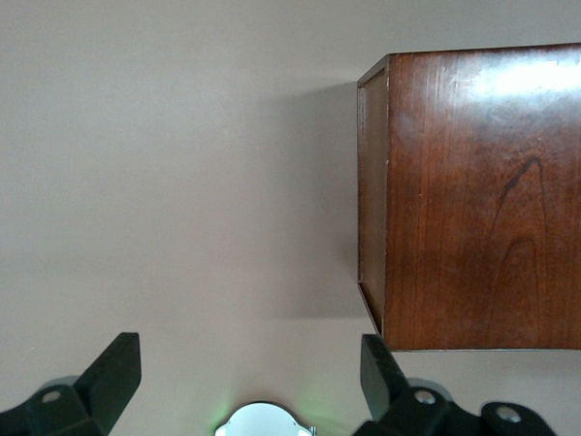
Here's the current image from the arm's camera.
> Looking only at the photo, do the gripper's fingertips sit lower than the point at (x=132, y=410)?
No
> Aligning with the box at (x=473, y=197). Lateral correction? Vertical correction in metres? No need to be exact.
Right by 0.23 meters and up by 0.06 meters
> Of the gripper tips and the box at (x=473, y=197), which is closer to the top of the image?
The box at (x=473, y=197)
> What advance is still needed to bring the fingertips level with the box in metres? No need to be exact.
0.26 meters
